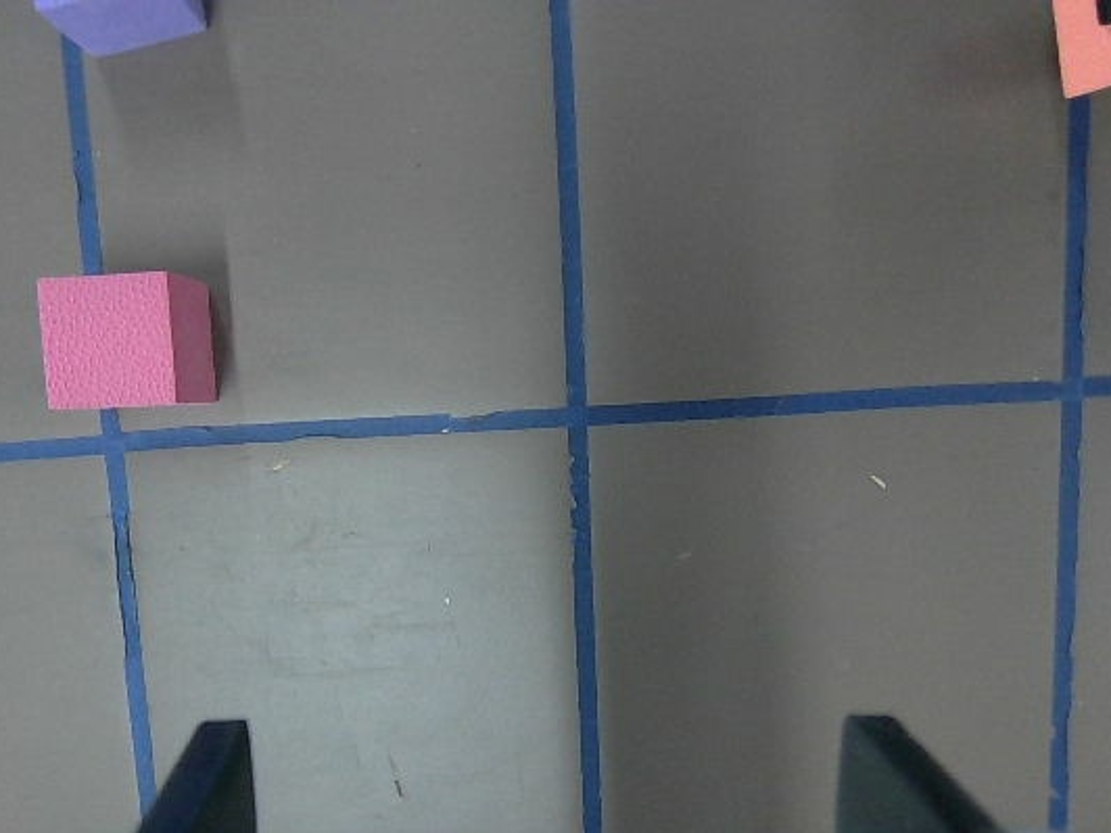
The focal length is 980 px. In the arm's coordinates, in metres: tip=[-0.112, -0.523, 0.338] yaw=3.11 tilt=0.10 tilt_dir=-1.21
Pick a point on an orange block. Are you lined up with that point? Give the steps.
Orange block: pixel (1091, 46)
Going straight down, the gripper lands at: (538, 497)
Gap right in the image ≈ 0.230 m
Gap up in the image ≈ 0.194 m
Image right, in the arm's axes = (cos(yaw), sin(yaw)) = (cos(3.11), sin(3.11)) = (-1.000, 0.032)
Image up, in the arm's axes = (-sin(yaw), cos(yaw)) = (-0.032, -1.000)
Move = gap right × image right + gap up × image up = 0.230 × (-1.000, 0.032) + 0.194 × (-0.032, -1.000) = (-0.236, -0.187) m
Target = tip + move = (-0.112, -0.523) + (-0.236, -0.187) = (-0.348, -0.710) m
Distance to move = √((-0.236)² + (-0.187)²) = 0.301 m
Lined up (within 0.02 m)? 0.301 ≥ 0.02, so no
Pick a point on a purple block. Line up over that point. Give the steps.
Purple block: pixel (126, 32)
Going straight down, the gripper lands at: (538, 497)
Gap right in the image ≈ -0.193 m
Gap up in the image ≈ 0.225 m
Image right, in the arm's axes = (cos(yaw), sin(yaw)) = (cos(3.11), sin(3.11)) = (-1.000, 0.032)
Image up, in the arm's axes = (-sin(yaw), cos(yaw)) = (-0.032, -1.000)
Move = gap right × image right + gap up × image up = -0.193 × (-1.000, 0.032) + 0.225 × (-0.032, -1.000) = (0.186, -0.231) m
Target = tip + move = (-0.112, -0.523) + (0.186, -0.231) = (0.074, -0.754) m
Distance to move = √(0.186² + (-0.231)²) = 0.297 m
Already lined up (within 0.02 m)? 0.297 ≥ 0.02, so no
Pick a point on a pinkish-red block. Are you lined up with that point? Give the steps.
Pinkish-red block: pixel (126, 339)
Going straight down, the gripper lands at: (538, 497)
Gap right in the image ≈ -0.186 m
Gap up in the image ≈ 0.079 m
Image right, in the arm's axes = (cos(yaw), sin(yaw)) = (cos(3.11), sin(3.11)) = (-1.000, 0.032)
Image up, in the arm's axes = (-sin(yaw), cos(yaw)) = (-0.032, -1.000)
Move = gap right × image right + gap up × image up = -0.186 × (-1.000, 0.032) + 0.079 × (-0.032, -1.000) = (0.183, -0.085) m
Target = tip + move = (-0.112, -0.523) + (0.183, -0.085) = (0.071, -0.608) m
Distance to move = √(0.183² + (-0.085)²) = 0.202 m
Lined up (within 0.02 m)? 0.202 ≥ 0.02, so no
